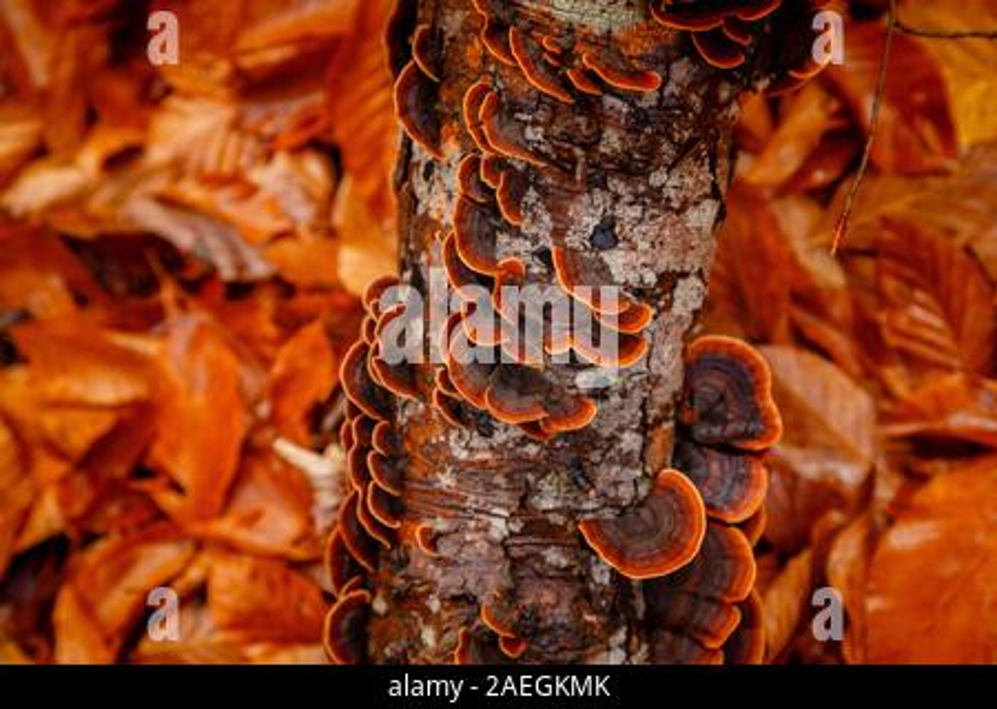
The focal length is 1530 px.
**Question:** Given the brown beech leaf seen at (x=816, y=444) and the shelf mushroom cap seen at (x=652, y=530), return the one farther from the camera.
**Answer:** That would be the brown beech leaf.

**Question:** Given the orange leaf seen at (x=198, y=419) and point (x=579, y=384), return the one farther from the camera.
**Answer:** That would be the orange leaf seen at (x=198, y=419).

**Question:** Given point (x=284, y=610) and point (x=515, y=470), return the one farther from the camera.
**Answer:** That would be point (x=284, y=610).

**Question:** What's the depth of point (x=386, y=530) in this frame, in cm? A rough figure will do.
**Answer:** About 41 centimeters.

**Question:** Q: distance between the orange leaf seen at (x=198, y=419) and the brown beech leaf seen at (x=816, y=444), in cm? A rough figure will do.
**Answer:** Best guess: 21 centimeters.

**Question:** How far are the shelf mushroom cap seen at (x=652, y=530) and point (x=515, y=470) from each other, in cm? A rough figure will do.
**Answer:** approx 4 centimeters

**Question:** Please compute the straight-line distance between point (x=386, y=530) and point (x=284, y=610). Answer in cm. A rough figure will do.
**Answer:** Close to 10 centimeters.

